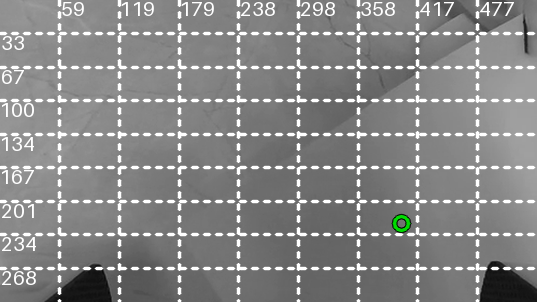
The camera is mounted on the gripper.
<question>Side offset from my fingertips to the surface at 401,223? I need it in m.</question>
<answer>right: 0.031</answer>
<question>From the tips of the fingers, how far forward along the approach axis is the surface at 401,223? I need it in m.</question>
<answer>0.029</answer>
